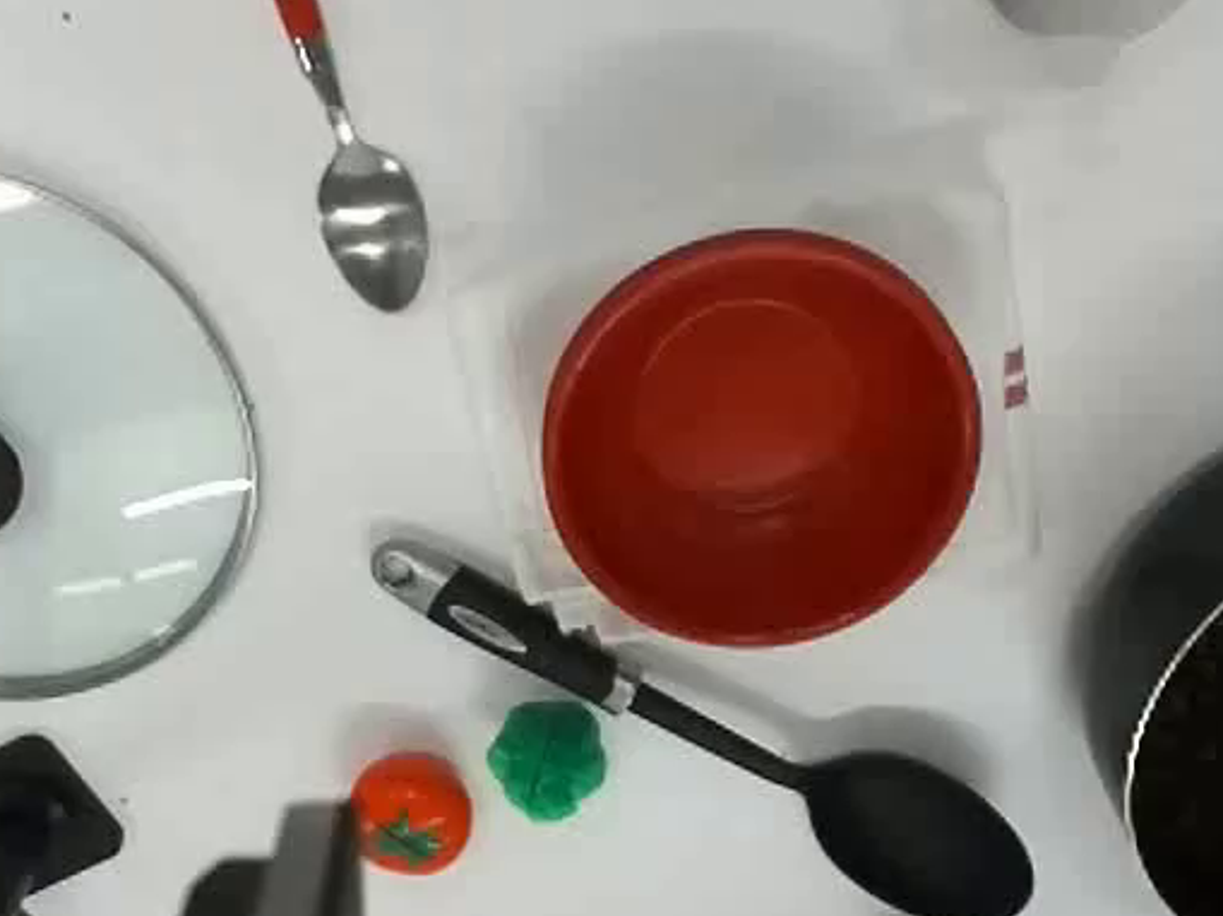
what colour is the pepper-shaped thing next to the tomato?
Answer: green
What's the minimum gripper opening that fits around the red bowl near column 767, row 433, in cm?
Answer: From the image, the width of the red bowl near column 767, row 433 is estimated at 16.4 centimetres.
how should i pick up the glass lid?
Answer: by its knob, gently
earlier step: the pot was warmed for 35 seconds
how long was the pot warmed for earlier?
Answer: it was warmed for 35 seconds.
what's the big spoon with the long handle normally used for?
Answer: stirring and serving food
